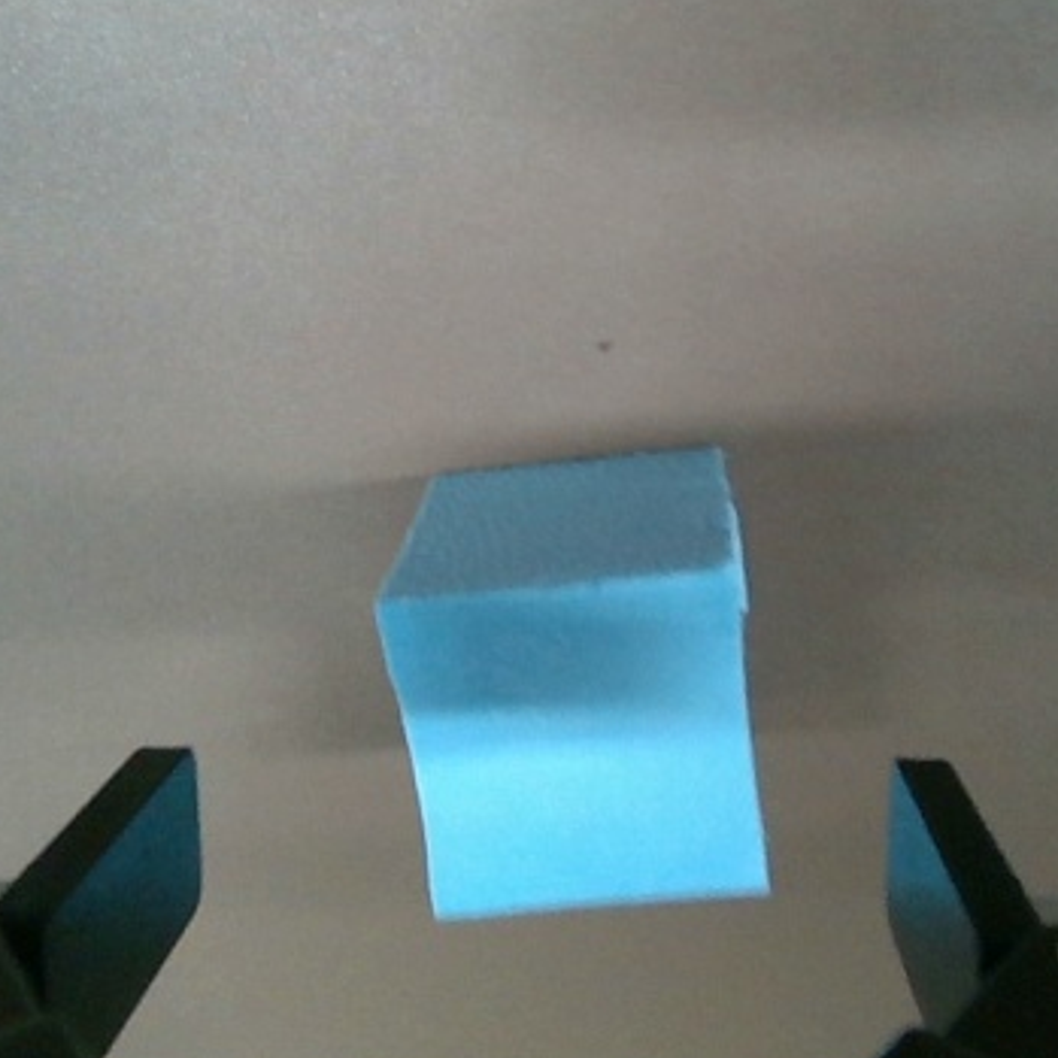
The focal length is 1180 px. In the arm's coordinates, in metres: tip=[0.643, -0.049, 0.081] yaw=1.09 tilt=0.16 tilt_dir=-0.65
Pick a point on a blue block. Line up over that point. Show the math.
Blue block: at (574, 689)
Spot straight below the gripper: (558, 734)
Offset right in the image: about 0.003 m
Offset up in the image: about 0.008 m
Image right, in the arm's axes = (cos(yaw), sin(yaw)) = (cos(1.09), sin(1.09)) = (0.462, 0.887)
Image up, in the arm's axes = (-sin(yaw), cos(yaw)) = (-0.887, 0.462)
Move = offset right * image right + offset up * image up = 0.003 * (0.462, 0.887) + 0.008 * (-0.887, 0.462) = (-0.006, 0.006) m
Target = tip + move = (0.643, -0.049) + (-0.006, 0.006) = (0.637, -0.043) m
Distance to move = sqrt((-0.006)^2 + 0.006^2) = 0.008 m
Lined up before moving (within 0.02 m)? 0.008 < 0.02, so yes
